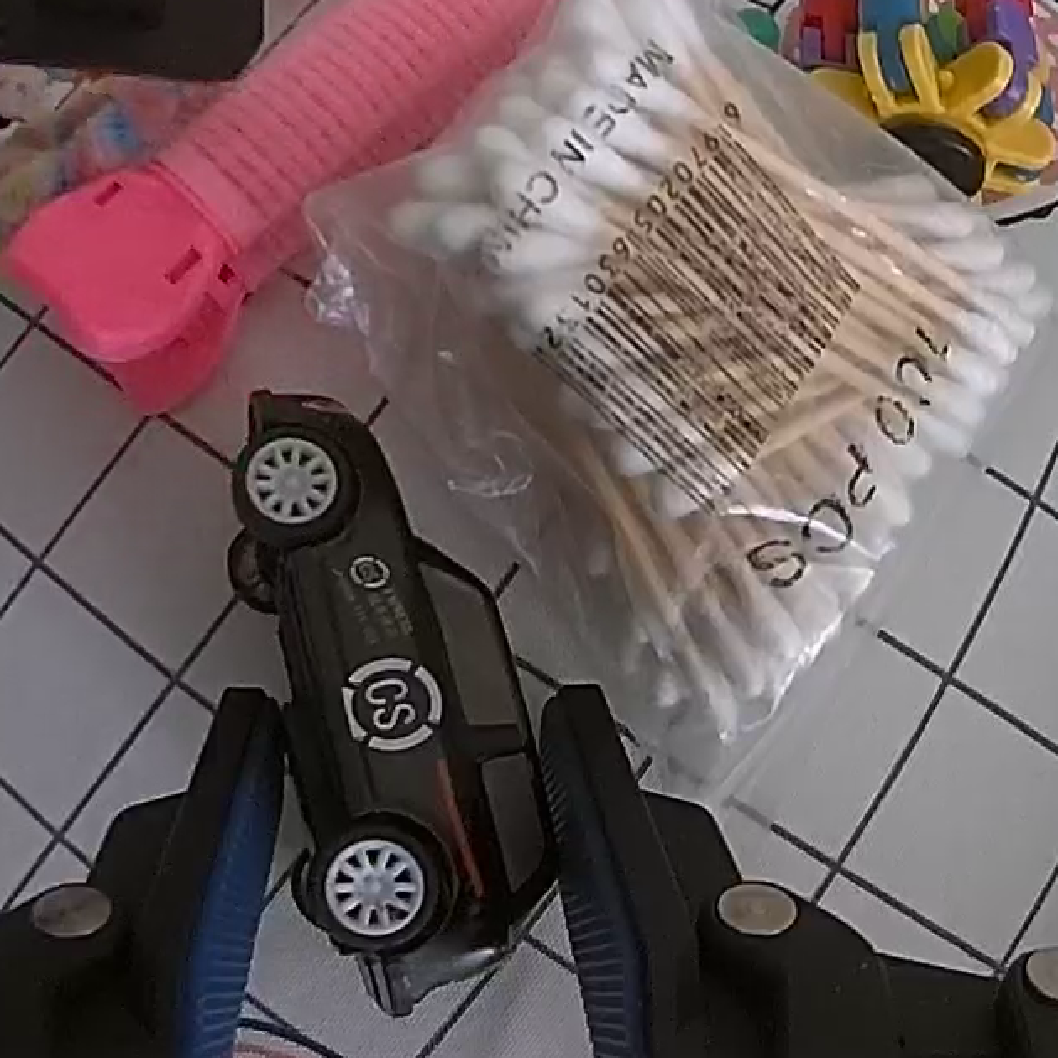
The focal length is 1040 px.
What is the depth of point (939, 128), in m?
0.120
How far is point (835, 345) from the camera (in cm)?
10.8
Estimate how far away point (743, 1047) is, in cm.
6.7
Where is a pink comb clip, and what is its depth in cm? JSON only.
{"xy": [143, 259], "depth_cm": 13.4}
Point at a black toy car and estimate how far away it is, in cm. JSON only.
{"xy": [432, 865], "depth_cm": 9.7}
